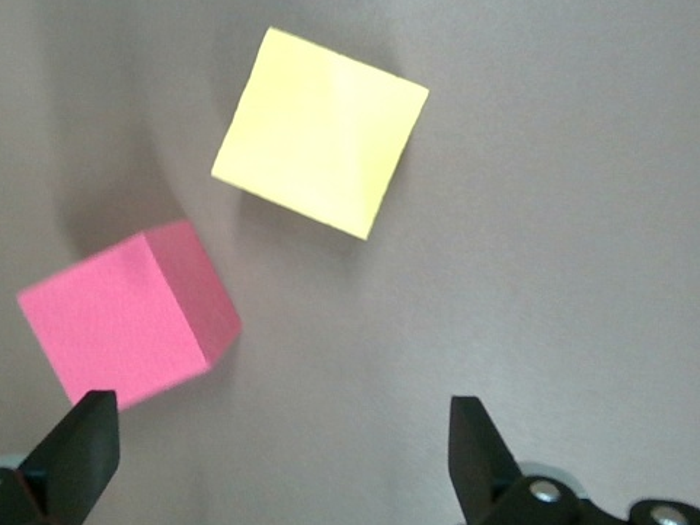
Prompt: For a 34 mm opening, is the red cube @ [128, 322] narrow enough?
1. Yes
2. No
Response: 2. No

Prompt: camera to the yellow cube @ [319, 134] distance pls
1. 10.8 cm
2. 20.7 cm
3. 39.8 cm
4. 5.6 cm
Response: 2. 20.7 cm

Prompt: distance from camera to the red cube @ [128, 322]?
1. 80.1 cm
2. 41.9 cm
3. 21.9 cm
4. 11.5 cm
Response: 3. 21.9 cm

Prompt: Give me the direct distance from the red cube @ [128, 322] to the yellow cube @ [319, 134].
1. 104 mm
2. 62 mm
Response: 1. 104 mm

